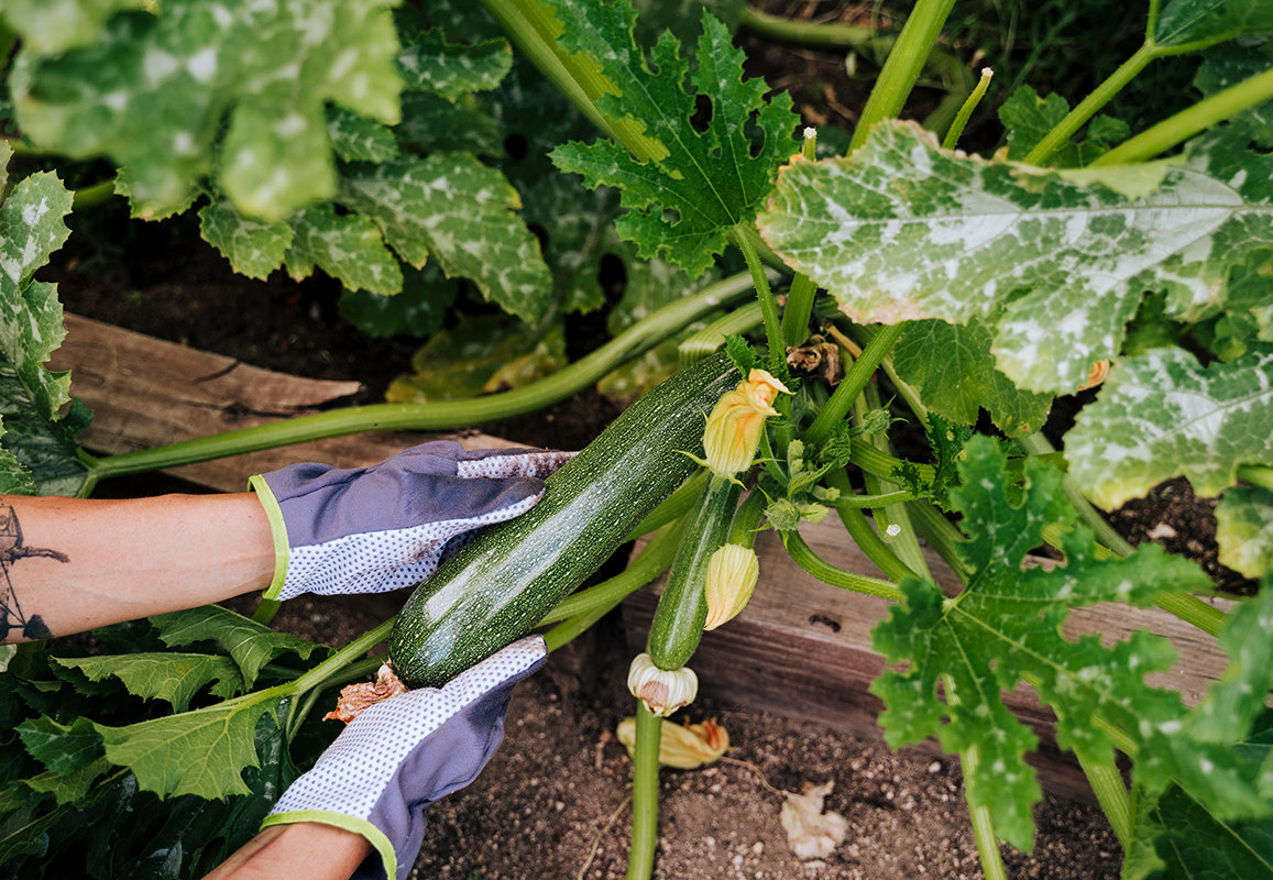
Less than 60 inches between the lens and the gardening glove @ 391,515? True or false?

True.

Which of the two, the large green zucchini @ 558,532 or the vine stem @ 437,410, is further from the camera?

The vine stem.

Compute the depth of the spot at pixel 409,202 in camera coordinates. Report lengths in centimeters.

81.6 centimeters.

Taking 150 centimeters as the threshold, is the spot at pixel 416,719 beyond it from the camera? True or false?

False.

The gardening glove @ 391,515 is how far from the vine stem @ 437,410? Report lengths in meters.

0.160 meters.

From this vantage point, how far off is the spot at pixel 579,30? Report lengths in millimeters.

585 millimeters.

